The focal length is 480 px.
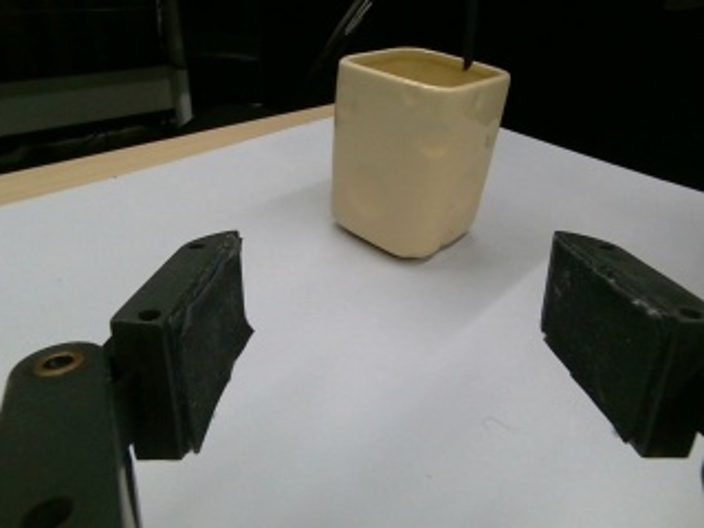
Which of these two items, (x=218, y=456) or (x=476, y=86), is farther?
(x=476, y=86)

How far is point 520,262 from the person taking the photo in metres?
0.314

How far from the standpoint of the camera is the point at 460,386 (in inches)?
8.75

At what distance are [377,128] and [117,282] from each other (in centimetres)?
16.8

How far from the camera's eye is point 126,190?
35.7 cm

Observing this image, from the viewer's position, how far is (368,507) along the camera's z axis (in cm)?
17.1

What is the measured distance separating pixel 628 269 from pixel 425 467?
130mm

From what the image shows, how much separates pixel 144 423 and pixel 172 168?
355 mm

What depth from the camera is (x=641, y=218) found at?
385mm

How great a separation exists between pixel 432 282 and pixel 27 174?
14.15 inches

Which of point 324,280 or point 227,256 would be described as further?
point 324,280

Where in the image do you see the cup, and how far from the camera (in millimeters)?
(414, 141), 254 millimeters

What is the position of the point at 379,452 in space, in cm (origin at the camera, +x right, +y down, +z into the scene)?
(1.1, 7.5, 19.0)

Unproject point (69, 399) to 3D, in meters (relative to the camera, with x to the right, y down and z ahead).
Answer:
(-0.037, 0.018, 0.062)

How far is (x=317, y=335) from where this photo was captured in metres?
0.243

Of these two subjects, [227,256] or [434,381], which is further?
[434,381]

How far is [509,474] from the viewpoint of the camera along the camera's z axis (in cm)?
18.6

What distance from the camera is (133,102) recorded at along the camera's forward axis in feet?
5.111
